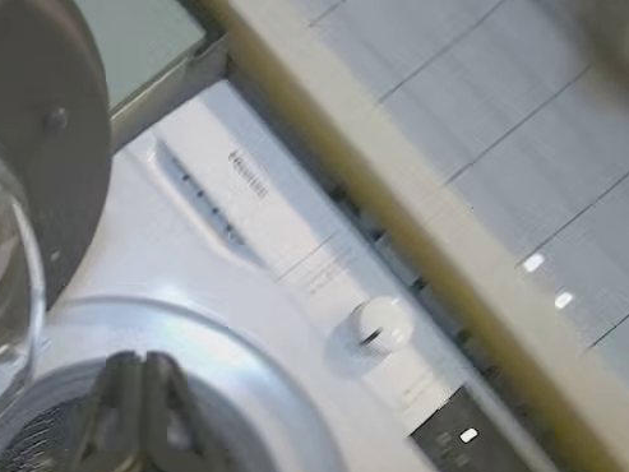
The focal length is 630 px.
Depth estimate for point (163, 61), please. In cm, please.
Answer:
60.7 centimeters.
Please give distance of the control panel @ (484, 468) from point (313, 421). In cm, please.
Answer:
16.1 centimeters.
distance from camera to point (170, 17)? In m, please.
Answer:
0.617 meters.
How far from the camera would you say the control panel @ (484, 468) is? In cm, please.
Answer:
61.7 centimeters.
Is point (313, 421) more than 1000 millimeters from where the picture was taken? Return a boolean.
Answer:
False
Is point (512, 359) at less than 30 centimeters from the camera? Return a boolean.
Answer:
False
